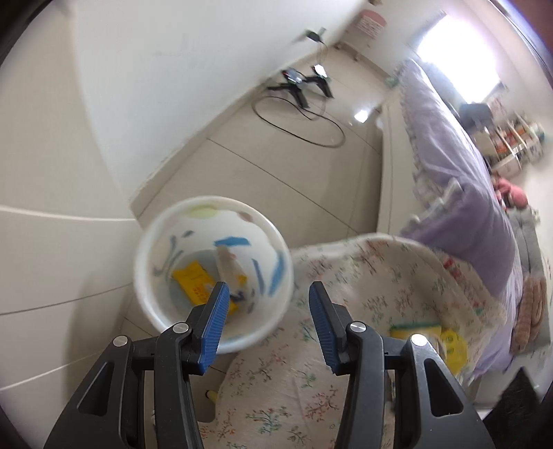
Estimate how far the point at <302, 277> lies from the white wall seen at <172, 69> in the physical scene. 44.9 cm
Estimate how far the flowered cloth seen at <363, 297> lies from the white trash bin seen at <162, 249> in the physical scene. 29.8 cm
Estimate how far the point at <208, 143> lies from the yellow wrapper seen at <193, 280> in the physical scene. 49.1 cm
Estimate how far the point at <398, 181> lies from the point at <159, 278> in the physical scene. 85.2 cm
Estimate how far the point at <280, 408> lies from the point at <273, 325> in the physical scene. 11.1 cm
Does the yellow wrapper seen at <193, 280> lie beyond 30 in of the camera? no
